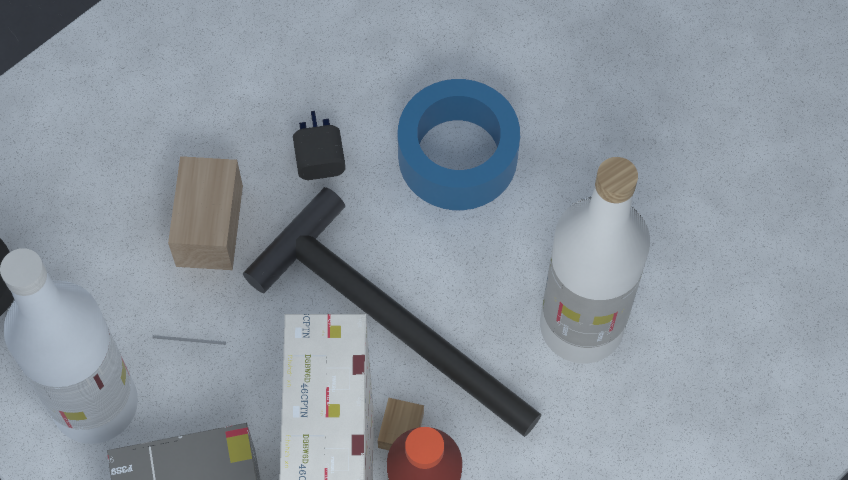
As far as I can tell, the charger at (318,150) is 1.56 m from the camera.
Relative to the camera, the bottle at (66,352) sits at a depth of 1.31 m.
The straight-line distance between the charger at (318,150) and the bottle at (66,352) is 0.35 m.
Pixel (280,249) and the block at (398,421) are 0.19 m apart.
The camera is separated from the block at (398,421) by 1.47 m.
Relative to the camera, pixel (24,199) sits at a depth of 1.58 m.
A string stretched from pixel (313,284) to pixel (355,359) would measure 0.28 m.
